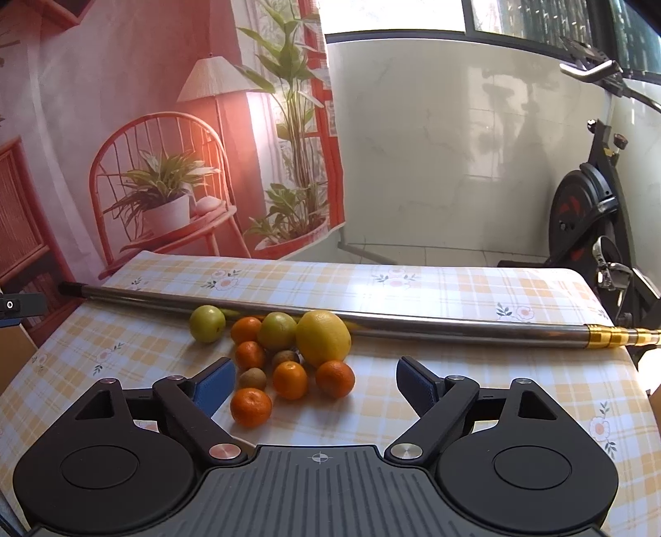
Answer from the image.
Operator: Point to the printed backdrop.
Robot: [165, 145]
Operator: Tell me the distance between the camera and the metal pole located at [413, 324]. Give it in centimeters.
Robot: 32.5
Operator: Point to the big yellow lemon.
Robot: [323, 338]
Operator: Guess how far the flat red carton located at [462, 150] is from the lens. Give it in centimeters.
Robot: can't see any flat red carton
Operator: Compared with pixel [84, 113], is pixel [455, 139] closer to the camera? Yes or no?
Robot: no
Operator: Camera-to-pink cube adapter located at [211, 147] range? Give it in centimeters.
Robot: no pink cube adapter in view
